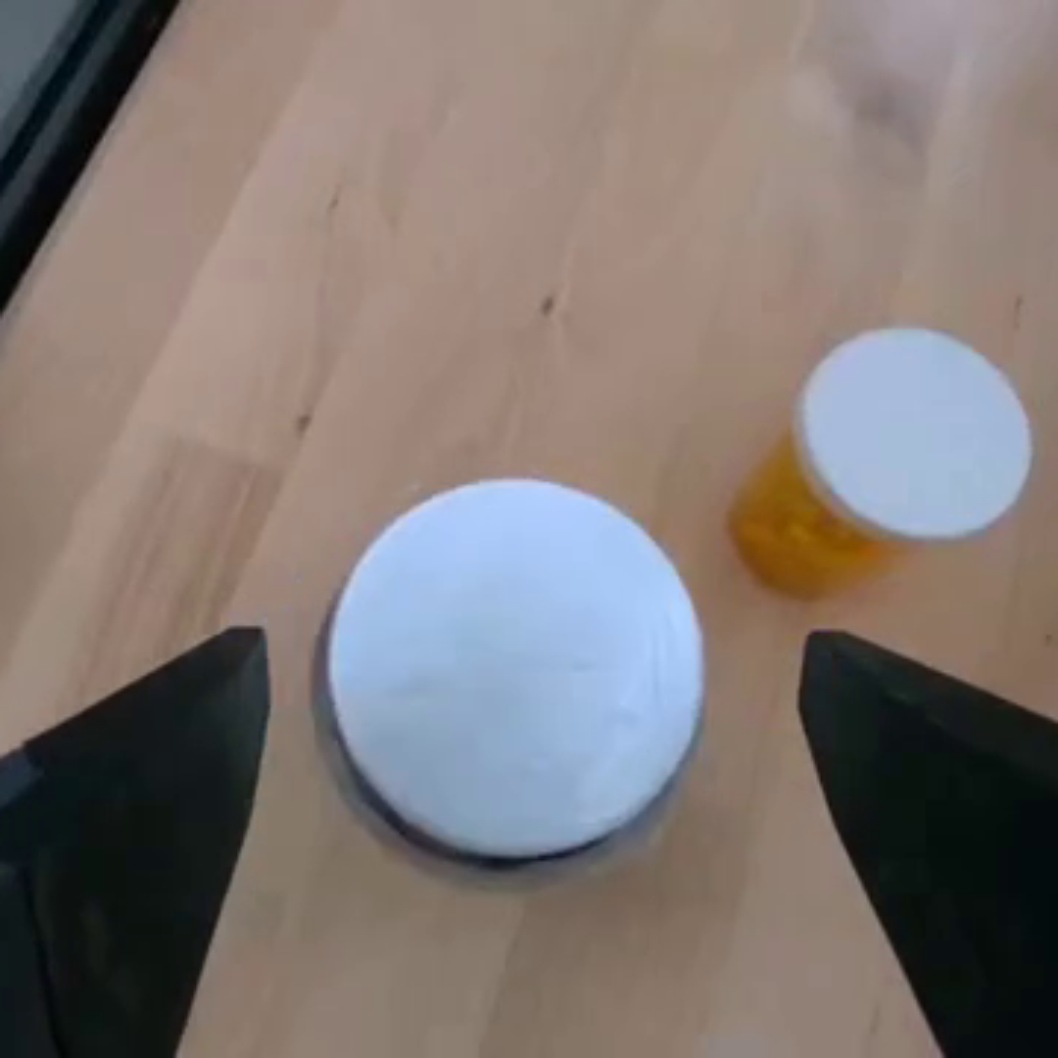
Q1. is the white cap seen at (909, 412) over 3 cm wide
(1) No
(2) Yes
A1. 2

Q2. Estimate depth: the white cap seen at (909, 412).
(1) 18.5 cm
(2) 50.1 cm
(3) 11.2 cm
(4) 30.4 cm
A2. 1

